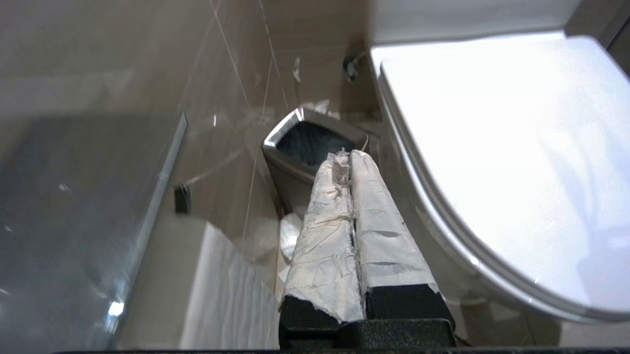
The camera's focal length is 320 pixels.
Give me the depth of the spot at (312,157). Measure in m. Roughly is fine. Its depth is about 0.91 metres.
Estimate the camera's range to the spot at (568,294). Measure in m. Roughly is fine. Close to 0.40 metres.
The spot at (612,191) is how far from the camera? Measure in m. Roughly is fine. 0.45 metres.
